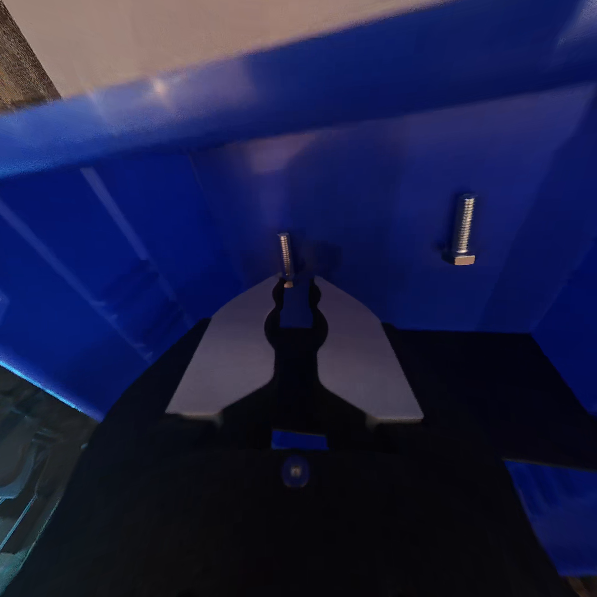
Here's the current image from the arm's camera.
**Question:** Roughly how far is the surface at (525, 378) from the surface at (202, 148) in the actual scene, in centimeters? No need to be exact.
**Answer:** About 20 cm

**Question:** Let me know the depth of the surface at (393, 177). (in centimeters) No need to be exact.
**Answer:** About 11 cm

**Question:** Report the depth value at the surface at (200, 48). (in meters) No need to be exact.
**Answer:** About 0.09 m

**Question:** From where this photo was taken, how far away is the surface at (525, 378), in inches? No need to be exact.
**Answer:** About 5 in

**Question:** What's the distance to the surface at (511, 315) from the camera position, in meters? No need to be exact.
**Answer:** About 0.15 m

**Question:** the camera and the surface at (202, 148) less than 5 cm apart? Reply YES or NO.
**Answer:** NO

